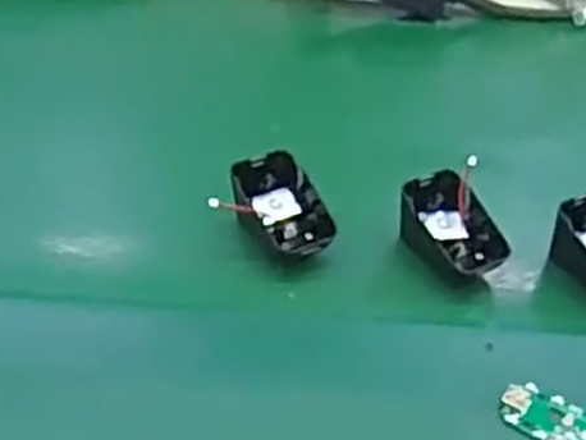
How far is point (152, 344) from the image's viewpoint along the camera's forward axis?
0.497 m

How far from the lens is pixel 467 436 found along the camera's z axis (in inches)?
18.00

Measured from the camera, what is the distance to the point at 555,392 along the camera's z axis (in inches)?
19.04

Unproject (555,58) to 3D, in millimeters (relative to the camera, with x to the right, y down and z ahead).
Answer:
(235, -142, 861)

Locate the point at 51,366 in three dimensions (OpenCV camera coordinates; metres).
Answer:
(-0.124, 0.076, 0.483)

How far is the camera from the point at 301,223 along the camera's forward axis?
57.0 cm

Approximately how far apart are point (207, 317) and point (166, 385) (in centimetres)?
5.1

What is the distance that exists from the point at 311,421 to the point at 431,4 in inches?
17.92

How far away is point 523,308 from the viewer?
1.839 ft

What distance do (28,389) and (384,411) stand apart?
0.180 metres

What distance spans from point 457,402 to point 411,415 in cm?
2.7

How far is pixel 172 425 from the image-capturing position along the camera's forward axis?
0.460m

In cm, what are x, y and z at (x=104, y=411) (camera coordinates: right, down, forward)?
(-9.4, 9.6, 46.4)

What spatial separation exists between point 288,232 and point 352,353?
0.095m

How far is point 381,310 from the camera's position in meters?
0.543

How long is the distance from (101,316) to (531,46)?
0.505m

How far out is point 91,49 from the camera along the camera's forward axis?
81.1 cm

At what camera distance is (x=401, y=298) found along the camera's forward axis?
55.0cm
